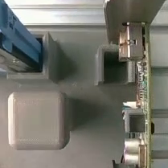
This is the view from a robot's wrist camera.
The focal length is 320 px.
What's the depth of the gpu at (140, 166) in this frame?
143 millimetres
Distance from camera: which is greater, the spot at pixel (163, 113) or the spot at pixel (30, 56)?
the spot at pixel (163, 113)
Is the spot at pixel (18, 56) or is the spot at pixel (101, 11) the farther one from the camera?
the spot at pixel (101, 11)
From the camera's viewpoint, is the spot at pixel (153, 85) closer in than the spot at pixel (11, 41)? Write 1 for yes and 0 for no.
0
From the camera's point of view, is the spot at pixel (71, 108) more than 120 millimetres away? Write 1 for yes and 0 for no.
1
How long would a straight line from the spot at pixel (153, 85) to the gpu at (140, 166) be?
164 millimetres
